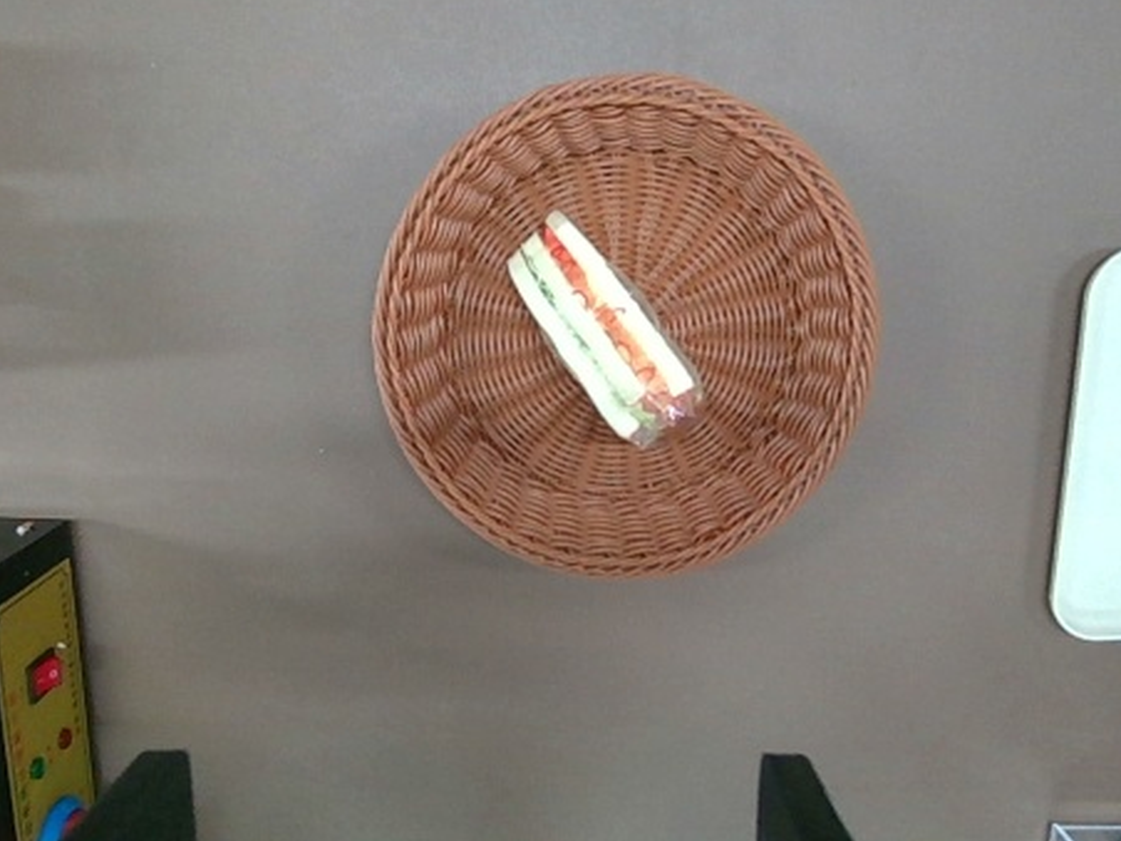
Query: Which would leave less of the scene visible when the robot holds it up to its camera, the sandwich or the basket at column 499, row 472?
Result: the basket
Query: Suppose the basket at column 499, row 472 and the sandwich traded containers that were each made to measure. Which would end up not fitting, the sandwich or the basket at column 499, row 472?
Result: the basket
